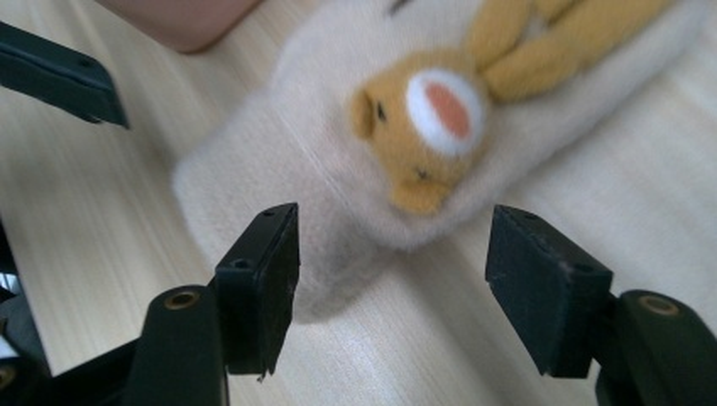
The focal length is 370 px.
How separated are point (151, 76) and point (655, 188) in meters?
0.237

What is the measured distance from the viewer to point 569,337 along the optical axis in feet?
0.226

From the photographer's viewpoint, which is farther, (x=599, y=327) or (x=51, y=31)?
(x=51, y=31)

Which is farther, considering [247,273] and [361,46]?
[361,46]

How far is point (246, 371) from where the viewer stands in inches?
2.77

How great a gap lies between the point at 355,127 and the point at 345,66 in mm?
29

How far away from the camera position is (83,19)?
228mm

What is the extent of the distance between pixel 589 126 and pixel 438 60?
0.062m

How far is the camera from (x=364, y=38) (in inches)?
4.86

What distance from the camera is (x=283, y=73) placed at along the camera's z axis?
0.430ft

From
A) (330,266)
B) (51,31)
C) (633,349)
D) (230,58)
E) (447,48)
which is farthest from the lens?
(51,31)

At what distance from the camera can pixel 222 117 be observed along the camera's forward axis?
7.16 inches

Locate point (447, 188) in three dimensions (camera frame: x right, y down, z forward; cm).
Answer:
(2.6, -0.4, 10.8)

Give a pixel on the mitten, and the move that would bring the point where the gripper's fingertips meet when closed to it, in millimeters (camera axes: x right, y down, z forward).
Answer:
(322, 153), offset (-21, -23, 13)

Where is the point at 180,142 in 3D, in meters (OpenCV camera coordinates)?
(-0.091, -0.031, 0.186)

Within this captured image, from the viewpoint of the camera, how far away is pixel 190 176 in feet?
0.451

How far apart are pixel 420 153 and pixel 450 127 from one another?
1.0 cm

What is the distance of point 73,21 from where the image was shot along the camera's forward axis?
0.756ft
